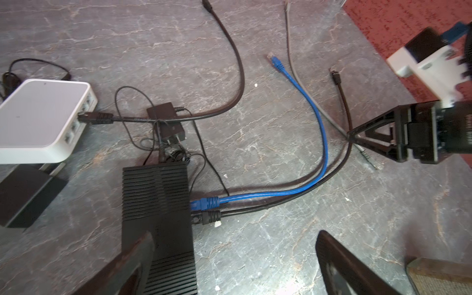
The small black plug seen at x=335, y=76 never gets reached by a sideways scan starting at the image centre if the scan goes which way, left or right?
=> left
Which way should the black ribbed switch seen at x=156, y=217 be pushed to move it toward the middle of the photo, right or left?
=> right
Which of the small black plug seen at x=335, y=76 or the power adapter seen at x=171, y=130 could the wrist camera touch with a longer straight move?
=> the small black plug
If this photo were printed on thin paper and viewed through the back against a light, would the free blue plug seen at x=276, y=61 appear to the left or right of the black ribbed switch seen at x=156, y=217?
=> left
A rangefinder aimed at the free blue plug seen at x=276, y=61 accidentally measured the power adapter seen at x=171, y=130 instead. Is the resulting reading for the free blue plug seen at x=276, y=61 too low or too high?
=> too low
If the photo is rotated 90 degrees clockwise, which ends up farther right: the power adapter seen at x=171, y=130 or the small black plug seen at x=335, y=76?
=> the small black plug
